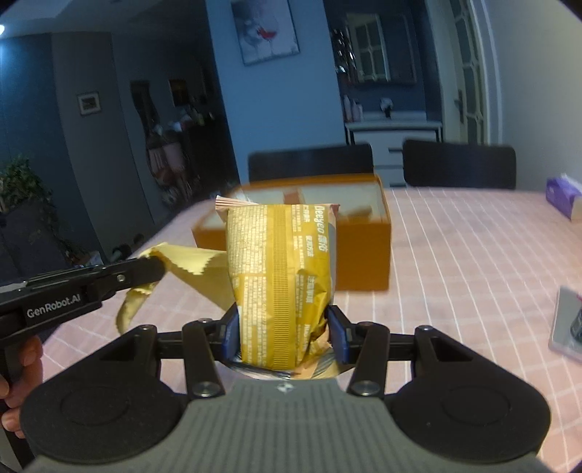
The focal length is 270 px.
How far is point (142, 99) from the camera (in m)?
2.446
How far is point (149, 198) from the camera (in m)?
2.705
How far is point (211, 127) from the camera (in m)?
3.274
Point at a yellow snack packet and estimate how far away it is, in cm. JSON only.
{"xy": [279, 248], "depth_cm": 13.5}
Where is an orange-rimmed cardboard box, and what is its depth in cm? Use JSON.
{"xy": [364, 225], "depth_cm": 34.0}
